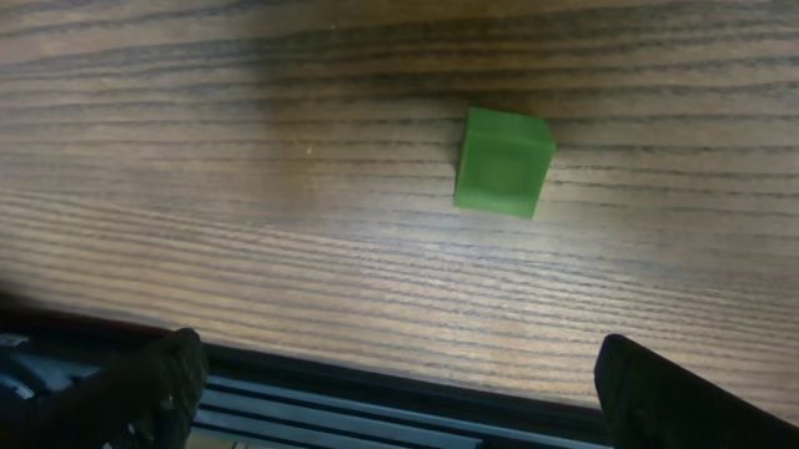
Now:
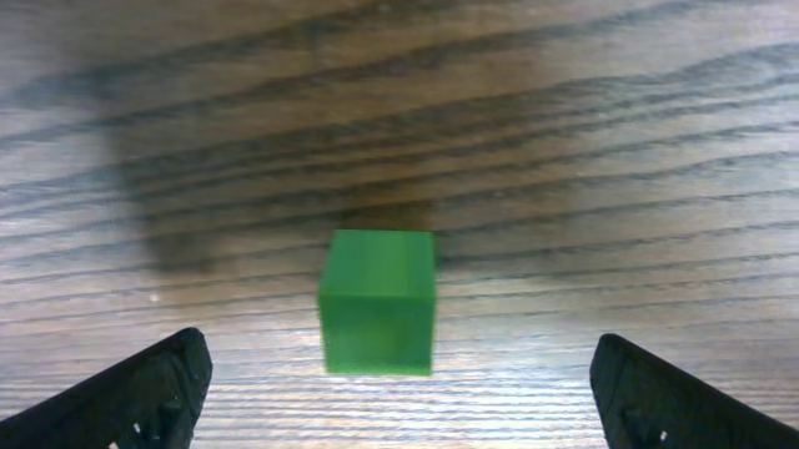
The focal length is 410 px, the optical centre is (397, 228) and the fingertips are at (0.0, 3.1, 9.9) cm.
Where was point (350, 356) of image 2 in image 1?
[480, 187]
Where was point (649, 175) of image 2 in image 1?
[726, 89]
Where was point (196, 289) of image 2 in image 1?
[344, 147]
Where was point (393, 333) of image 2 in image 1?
[515, 174]
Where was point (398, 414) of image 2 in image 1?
[472, 288]
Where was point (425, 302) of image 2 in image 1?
[545, 149]
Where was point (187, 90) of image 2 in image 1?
out of view
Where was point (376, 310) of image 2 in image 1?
[508, 152]
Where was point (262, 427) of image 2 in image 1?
[356, 285]
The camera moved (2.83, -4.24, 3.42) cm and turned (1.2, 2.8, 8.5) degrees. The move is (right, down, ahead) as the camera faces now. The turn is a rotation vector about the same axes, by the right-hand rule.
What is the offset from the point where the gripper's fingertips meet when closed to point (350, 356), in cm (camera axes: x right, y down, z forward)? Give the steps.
Match in image 1: (480, 187)
Lens distortion: small
Without the rotation = (480, 187) rotated by (-1.2, -2.8, -8.5) degrees = (453, 186)
Parallax in y = 186 - 356 = -170 px
Pixels from centre = 186 - 228 = -42 px
Depth = (focal length · move down - pixels from centre · move ahead) / parallax = (410 · (-4.24) - (-42) · 3.42) / (-170) = (-1738.4 - (-143.64)) / (-170) = -1594.76 / (-170) = 9.4 cm
Right of the camera = (x - centre x) · depth / focal length = (350 - 397) · 9.4 / 410 = -1.1 cm
Down from the camera = (y - centre y) · depth / focal length = (356 - 228) · 9.4 / 410 = 2.9 cm
From the fingertips = (right, down, depth) - fingertips = (-1.1, 2.9, 9.4) - (0.0, 3.1, 9.9) = (-1.1, -0.2, -0.5) cm
Is that point where the fingertips would close? yes
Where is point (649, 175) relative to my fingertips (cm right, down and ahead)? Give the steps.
Match in image 1: (726, 89)
Lens distortion: small
Without the rotation = (726, 89) rotated by (-1.2, -2.8, -8.5) degrees = (670, 60)
Parallax in y = 60 - 175 = -115 px
Pixels from centre = 60 - 228 = -168 px
Depth = (focal length · move down - pixels from centre · move ahead) / parallax = (410 · (-4.24) - (-168) · 3.42) / (-115) = (-1738.4 - (-574.56)) / (-115) = -1163.84 / (-115) = 10.1 cm
Right of the camera = (x - centre x) · depth / focal length = (649 - 397) · 10.1 / 410 = 6.2 cm
Down from the camera = (y - centre y) · depth / focal length = (175 - 228) · 10.1 / 410 = -1.3 cm
From the fingertips = (right, down, depth) - fingertips = (6.2, -1.3, 10.1) - (0.0, 3.1, 9.9) = (6.2, -4.4, 0.2) cm
Is that point where the fingertips would close? no
